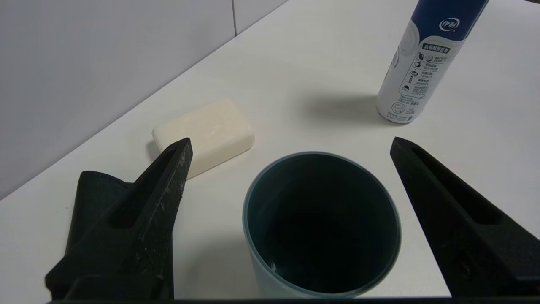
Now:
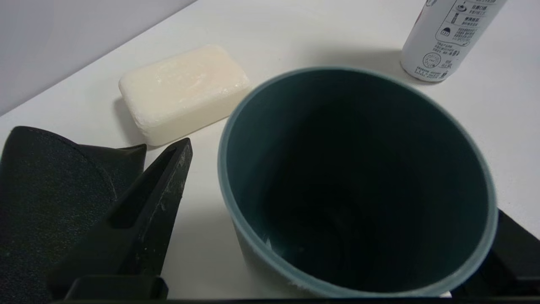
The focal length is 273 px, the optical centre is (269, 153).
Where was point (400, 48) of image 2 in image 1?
[376, 93]
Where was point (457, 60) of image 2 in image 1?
[418, 108]
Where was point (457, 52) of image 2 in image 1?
[417, 102]
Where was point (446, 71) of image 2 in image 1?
[411, 115]
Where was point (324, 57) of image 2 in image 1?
[314, 103]
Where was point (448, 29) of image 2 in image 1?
[407, 87]
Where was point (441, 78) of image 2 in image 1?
[408, 121]
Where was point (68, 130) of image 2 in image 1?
[113, 169]
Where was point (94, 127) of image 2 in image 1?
[132, 166]
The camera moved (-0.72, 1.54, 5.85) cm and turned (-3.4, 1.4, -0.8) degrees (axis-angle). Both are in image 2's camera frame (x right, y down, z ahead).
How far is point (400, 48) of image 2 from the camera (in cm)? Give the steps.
In image 1: (376, 93)
Lens distortion: small
With the camera's turn undone = (376, 93) rotated by (3.4, -1.4, 0.8) degrees = (371, 78)
Disparity in y = 78 - 48 = 30 px
Pixels from centre = 78 - 153 = -75 px
Depth = (focal length · move down - pixels from centre · move ahead) / disparity = (273 · 1.54 - (-75) · 5.85) / 30 = (420.42 - (-438.75)) / 30 = 859.17 / 30 = 28.6 cm
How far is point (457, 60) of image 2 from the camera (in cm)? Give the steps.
In image 1: (418, 108)
Lens distortion: small
With the camera's turn undone = (418, 108) rotated by (3.4, -1.4, 0.8) degrees = (412, 94)
Disparity in x = 412 - 457 = -45 px
Pixels from centre = 412 - 269 = 143 px
Depth = (focal length · move right - pixels from centre · move ahead) / disparity = (273 · (-0.72) - 143 · 5.85) / (-45) = (-196.56 - 836.55) / (-45) = -1033.11 / (-45) = 23.0 cm
